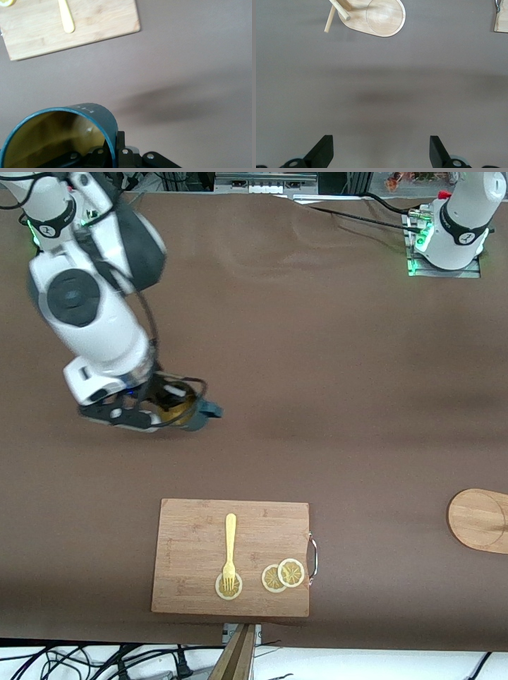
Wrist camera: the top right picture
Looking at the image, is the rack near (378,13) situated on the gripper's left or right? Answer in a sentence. Relative to the gripper, the rack near (378,13) is on the left.
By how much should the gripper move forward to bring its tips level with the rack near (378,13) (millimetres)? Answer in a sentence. Only counting the approach direction, the rack near (378,13) is forward of the fingertip plane by 381 mm.
